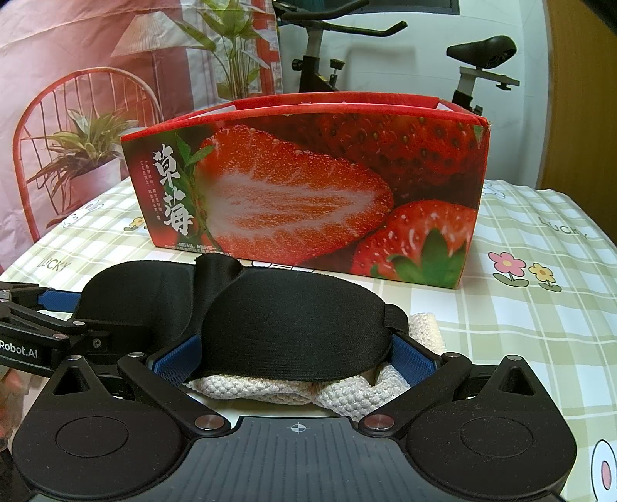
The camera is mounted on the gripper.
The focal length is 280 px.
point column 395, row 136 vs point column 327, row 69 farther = Point column 327, row 69.
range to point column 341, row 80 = 1.14 meters.
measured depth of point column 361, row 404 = 0.10 meters.
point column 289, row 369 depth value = 0.12 meters.
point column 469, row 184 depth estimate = 0.15 meters.
